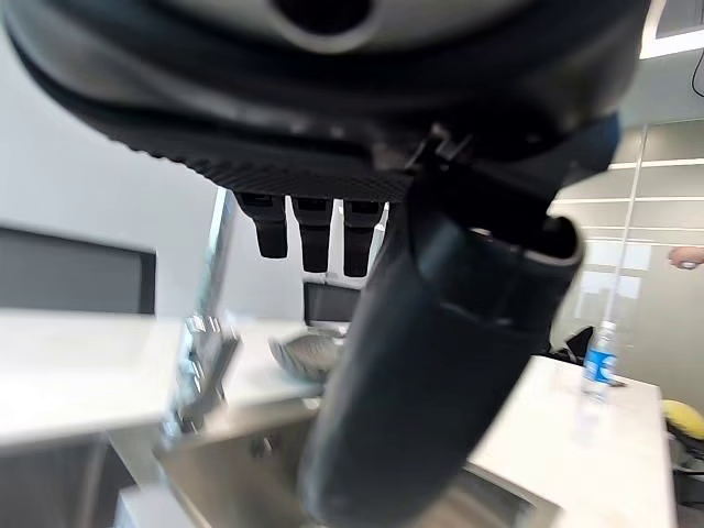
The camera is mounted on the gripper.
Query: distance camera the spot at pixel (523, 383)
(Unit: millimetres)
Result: 840 millimetres.
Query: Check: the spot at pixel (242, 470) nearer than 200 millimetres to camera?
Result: No.
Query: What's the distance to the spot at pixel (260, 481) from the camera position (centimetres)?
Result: 40.4 centimetres.
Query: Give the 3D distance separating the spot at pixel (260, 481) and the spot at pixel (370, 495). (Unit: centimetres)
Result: 41.1 centimetres.
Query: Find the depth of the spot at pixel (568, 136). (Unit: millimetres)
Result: 50 millimetres.
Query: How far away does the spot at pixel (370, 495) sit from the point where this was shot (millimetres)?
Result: 70 millimetres.
